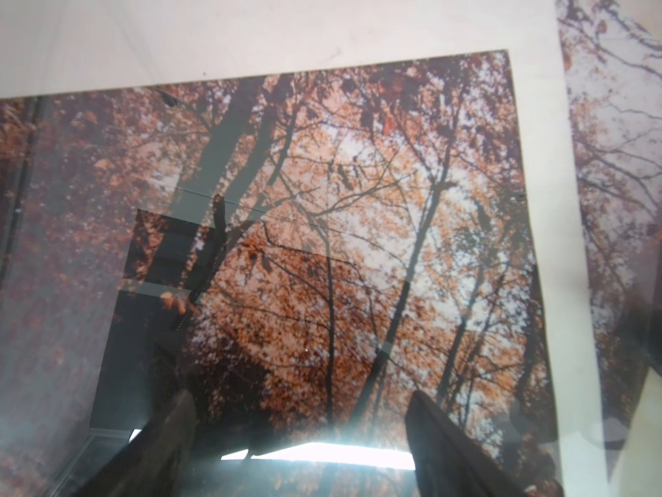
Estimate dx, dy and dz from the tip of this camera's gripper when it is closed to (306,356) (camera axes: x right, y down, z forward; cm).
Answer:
(0.2, -1.3, 1.2)

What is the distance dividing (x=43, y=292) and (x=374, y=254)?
0.116m

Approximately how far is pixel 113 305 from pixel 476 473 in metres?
0.111

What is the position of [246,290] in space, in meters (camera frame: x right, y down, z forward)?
(-0.032, 0.014, 0.099)

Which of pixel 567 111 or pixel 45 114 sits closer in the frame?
pixel 45 114

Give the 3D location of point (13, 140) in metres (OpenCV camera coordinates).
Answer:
(-0.103, -0.033, 0.079)

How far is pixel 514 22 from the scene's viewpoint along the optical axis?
0.130m

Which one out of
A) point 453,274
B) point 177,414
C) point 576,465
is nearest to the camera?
point 177,414

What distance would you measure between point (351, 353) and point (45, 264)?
110 mm

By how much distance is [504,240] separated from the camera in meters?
0.129

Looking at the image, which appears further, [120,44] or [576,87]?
[576,87]

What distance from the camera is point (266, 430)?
101 mm

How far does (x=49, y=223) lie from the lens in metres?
0.082

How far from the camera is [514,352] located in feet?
0.429

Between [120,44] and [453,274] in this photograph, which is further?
[453,274]

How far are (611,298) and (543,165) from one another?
6.9 cm

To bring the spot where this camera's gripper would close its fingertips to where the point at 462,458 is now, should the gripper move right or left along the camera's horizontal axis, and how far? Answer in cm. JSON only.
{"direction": "right", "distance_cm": 4.2}

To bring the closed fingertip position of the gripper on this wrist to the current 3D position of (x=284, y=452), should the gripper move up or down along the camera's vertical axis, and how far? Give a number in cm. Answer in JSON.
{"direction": "down", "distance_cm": 2.0}

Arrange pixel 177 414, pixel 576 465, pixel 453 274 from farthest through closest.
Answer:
1. pixel 576 465
2. pixel 453 274
3. pixel 177 414

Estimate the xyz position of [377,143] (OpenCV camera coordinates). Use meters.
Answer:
(0.018, -0.039, 0.113)

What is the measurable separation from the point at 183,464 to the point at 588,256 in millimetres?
184

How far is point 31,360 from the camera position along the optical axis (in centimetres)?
8.0

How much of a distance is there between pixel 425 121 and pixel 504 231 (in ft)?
0.181

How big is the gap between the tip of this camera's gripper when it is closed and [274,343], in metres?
0.022

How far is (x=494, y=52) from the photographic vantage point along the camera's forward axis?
0.127 m

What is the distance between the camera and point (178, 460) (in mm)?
79

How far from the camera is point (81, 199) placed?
0.084 metres
